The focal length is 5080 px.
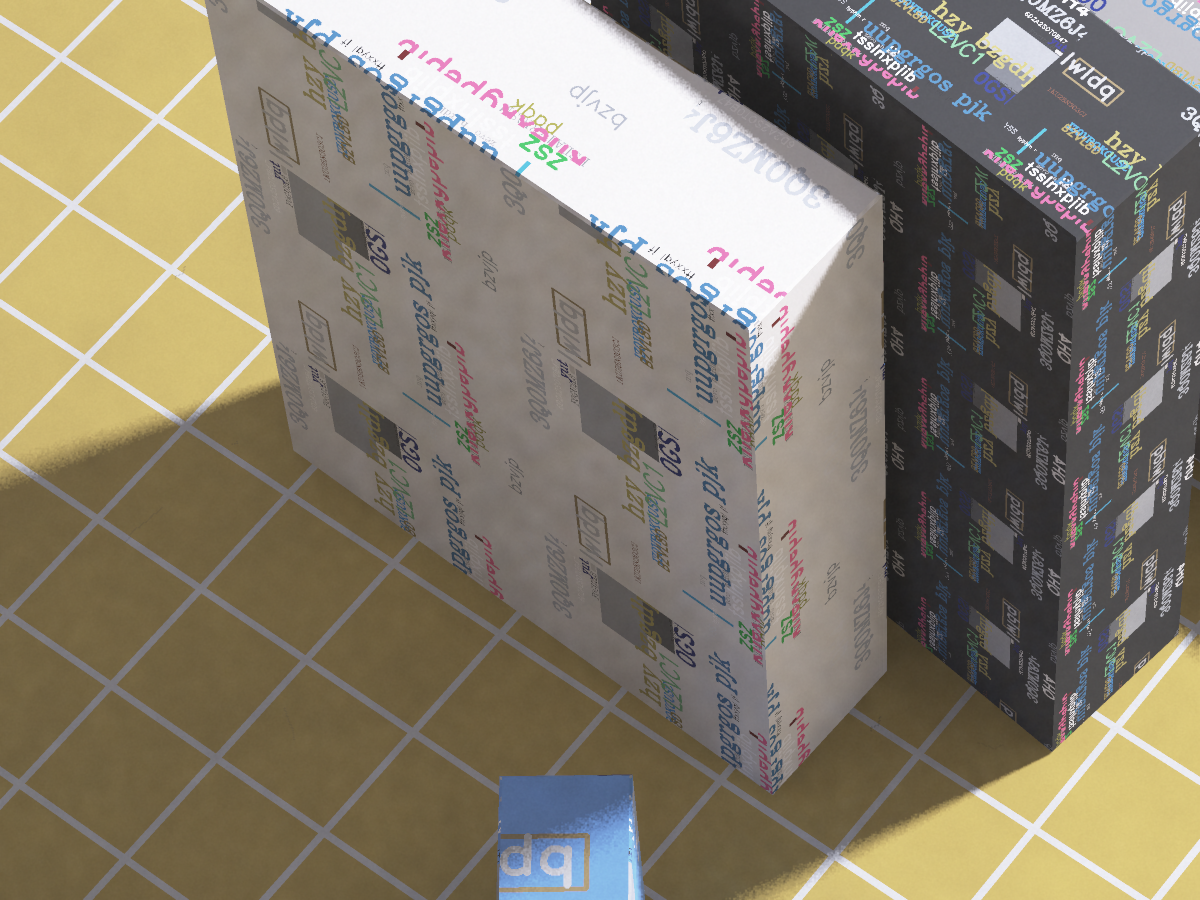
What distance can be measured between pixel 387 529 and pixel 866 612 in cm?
16.8

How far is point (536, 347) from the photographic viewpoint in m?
1.417

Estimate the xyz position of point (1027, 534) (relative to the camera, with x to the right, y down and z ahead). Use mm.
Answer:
(121, 24, 1444)

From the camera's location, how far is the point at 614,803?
1436 mm

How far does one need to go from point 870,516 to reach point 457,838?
169 millimetres

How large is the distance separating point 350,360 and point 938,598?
7.48 inches

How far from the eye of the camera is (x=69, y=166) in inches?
65.75

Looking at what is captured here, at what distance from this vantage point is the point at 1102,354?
1.364 meters

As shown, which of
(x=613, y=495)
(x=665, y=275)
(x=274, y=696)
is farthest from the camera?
(x=274, y=696)

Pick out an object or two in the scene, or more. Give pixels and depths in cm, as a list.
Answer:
- box [581,341]: 139.3 cm

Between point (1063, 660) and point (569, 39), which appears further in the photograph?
point (1063, 660)

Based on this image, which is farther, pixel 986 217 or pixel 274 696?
pixel 274 696

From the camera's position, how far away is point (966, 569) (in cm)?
149.4

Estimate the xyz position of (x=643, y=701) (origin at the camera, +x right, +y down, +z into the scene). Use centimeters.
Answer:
(1.3, 7.7, 155.2)

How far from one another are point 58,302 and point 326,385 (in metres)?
0.135

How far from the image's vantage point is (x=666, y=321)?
134.6 cm

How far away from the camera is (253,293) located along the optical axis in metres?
1.640

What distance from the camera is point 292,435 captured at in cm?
159.8
